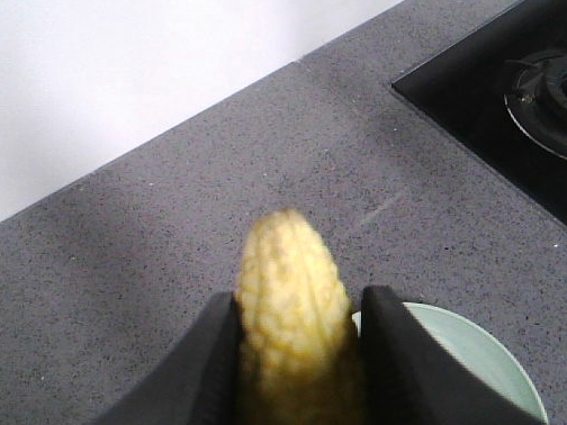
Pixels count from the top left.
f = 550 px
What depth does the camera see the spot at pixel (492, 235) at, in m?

0.538 metres.

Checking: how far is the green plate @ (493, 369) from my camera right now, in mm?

453 millimetres.

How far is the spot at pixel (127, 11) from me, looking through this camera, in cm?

46.8 centimetres.

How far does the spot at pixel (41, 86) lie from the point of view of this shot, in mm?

464 millimetres.

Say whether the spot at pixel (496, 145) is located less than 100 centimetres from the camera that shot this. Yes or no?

Yes.

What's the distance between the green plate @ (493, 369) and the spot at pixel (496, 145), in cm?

25.0 centimetres.

